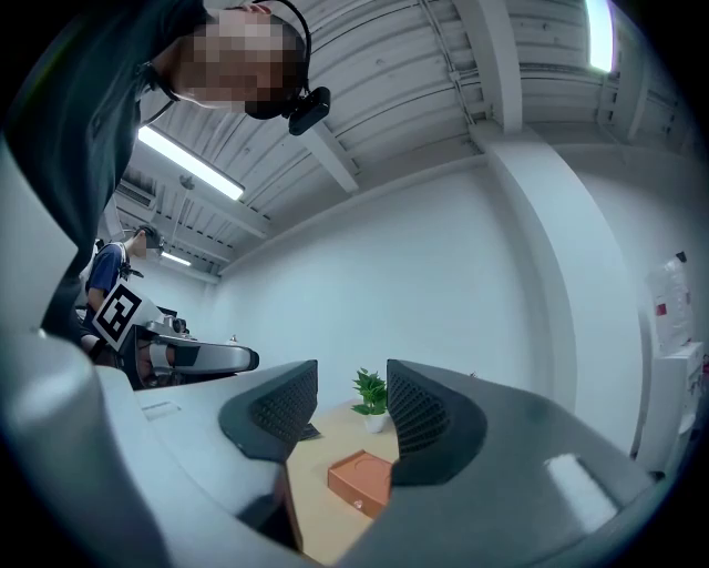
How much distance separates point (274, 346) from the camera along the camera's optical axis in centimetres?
177.7

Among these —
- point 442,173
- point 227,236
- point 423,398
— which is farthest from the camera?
point 227,236

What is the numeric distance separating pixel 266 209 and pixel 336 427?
2777 mm

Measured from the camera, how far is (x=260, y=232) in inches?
94.59

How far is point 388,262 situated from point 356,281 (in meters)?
0.328

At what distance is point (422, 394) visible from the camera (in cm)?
7.1

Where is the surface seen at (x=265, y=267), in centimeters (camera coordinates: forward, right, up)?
(240.6, -136.9, 20.2)

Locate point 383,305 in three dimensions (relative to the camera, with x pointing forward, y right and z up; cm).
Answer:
(127.5, 23.3, -19.1)

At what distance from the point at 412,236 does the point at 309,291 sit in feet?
3.776

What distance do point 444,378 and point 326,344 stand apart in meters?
1.487

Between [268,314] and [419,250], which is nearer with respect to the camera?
[419,250]

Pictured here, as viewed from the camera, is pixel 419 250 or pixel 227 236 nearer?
pixel 419 250

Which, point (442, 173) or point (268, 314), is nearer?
point (442, 173)

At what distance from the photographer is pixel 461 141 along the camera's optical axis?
1.202 meters

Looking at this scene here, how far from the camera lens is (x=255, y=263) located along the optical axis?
2.656 meters

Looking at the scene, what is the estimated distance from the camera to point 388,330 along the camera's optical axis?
47.05 inches

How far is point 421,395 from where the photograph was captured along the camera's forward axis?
7.1 centimetres

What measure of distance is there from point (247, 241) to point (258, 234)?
783mm

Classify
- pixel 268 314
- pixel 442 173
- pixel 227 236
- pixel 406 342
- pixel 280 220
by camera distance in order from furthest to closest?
pixel 227 236, pixel 280 220, pixel 268 314, pixel 442 173, pixel 406 342

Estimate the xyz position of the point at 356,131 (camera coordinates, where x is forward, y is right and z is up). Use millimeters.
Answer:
(1360, 24, 1513)

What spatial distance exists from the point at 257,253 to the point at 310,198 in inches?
56.31

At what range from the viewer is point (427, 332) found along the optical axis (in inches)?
41.20

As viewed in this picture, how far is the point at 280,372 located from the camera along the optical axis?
88 millimetres
